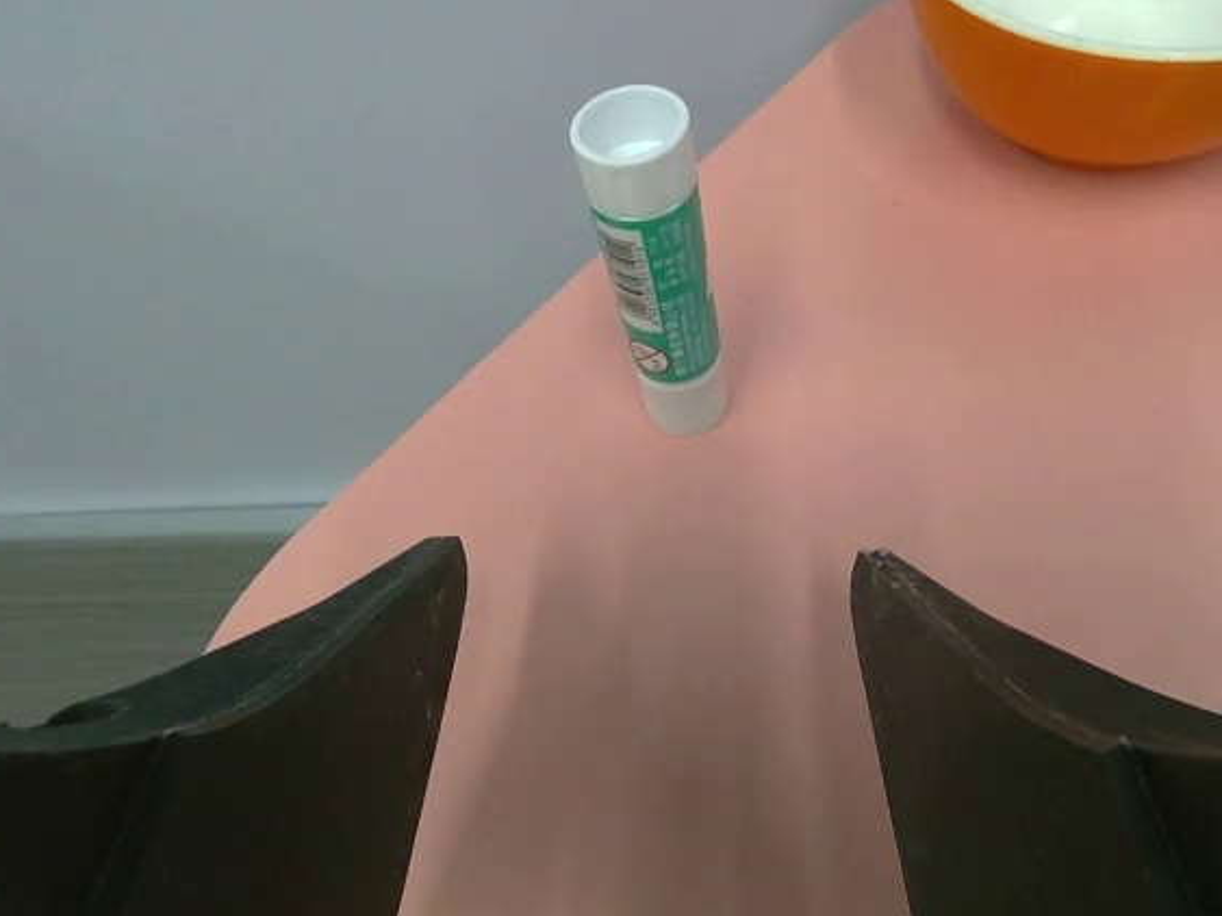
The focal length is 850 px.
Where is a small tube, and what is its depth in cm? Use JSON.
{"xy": [630, 140], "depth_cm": 14.2}
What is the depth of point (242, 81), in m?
0.336
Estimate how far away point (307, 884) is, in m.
0.088
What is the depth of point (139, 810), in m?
0.060
